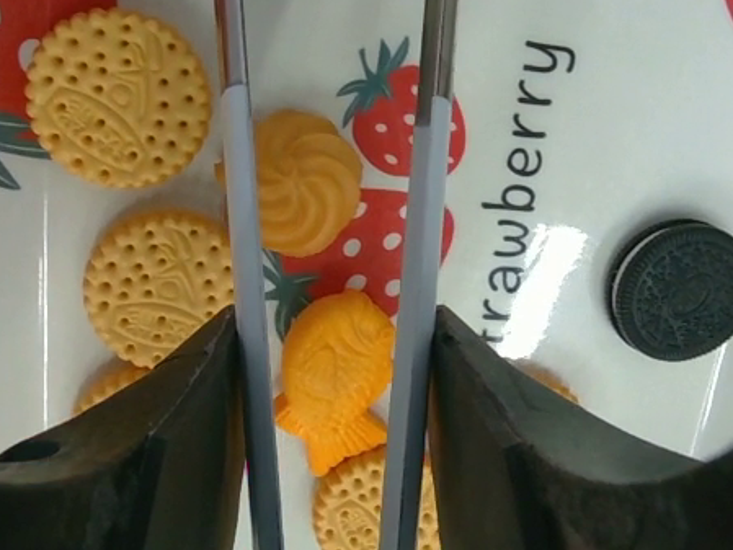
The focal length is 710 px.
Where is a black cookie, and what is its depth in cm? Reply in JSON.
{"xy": [683, 283], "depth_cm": 22.1}
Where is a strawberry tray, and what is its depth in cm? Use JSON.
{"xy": [683, 5], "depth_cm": 20.9}
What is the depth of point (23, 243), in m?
0.20
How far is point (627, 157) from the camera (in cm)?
21.9
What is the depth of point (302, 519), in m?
0.24
